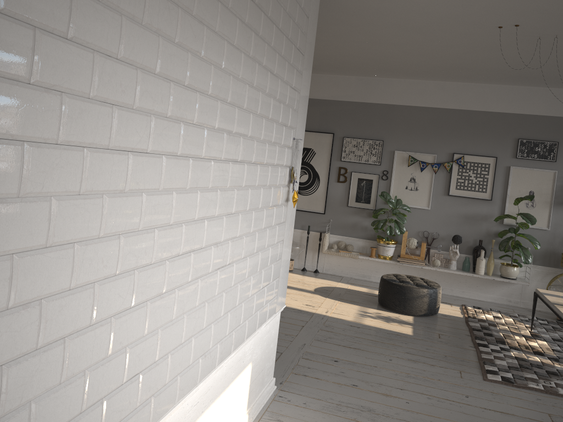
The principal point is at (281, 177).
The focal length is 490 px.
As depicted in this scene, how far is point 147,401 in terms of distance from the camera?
5.45ft

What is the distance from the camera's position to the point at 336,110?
7361 mm

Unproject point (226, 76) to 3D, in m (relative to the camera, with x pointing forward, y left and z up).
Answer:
(1.97, 0.22, 0.41)

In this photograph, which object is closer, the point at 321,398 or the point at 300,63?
the point at 300,63

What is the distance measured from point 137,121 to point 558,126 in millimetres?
6607

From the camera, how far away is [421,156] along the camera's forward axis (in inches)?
275

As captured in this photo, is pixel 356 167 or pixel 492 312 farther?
pixel 356 167

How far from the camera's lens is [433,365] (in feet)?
13.7

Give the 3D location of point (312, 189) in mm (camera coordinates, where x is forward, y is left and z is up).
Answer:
(7432, -466, -176)

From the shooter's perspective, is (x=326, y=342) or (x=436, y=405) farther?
(x=326, y=342)

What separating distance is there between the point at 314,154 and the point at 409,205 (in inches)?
63.0

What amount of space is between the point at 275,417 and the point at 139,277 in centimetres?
196

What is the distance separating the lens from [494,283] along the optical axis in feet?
22.1

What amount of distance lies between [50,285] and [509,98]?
268 inches

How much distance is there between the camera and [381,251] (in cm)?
688

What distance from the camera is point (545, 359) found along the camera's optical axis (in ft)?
15.1

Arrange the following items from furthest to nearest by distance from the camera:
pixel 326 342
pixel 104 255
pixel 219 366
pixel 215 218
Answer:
pixel 326 342
pixel 219 366
pixel 215 218
pixel 104 255

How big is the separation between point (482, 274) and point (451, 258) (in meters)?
0.44

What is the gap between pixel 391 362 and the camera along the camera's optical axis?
4.11 m

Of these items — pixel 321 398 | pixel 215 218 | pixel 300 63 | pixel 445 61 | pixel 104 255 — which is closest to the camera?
pixel 104 255

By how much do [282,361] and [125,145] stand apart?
299cm

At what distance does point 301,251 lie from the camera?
722 cm

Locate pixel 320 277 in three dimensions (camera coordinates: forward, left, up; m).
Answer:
(7.03, -0.57, -1.44)
